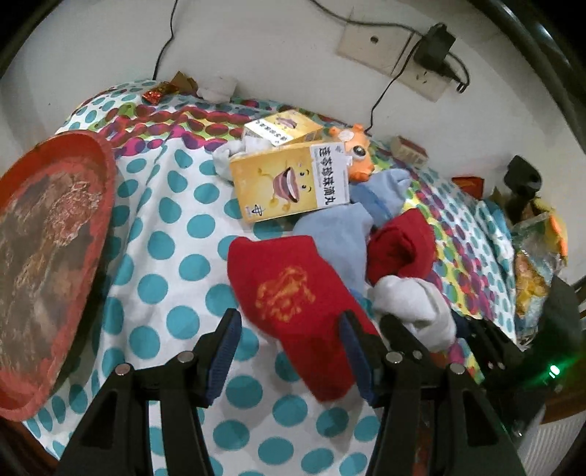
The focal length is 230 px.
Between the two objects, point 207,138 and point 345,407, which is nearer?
point 345,407

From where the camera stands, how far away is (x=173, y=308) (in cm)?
14.5

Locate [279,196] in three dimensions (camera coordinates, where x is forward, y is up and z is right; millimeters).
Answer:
(169, 42, -7)

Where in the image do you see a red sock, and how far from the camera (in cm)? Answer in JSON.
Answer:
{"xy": [293, 296], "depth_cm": 12.9}

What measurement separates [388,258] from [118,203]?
0.254m

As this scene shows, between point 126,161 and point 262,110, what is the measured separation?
212mm

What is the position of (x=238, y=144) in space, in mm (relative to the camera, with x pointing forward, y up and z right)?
(193, 102, -48)

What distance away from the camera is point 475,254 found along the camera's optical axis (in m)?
0.269

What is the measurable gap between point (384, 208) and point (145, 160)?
0.264m

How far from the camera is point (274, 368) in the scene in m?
0.144

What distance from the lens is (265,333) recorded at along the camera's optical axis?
0.155 meters

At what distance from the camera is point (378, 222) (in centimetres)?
21.0

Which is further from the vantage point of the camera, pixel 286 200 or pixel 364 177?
pixel 364 177

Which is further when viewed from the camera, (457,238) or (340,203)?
(457,238)

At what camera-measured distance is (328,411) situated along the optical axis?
0.135 metres

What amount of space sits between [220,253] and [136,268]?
0.069 meters

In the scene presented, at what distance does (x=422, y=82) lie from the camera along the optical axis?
0.218 meters

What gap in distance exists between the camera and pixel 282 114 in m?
0.244

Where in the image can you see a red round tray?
(48, 256)
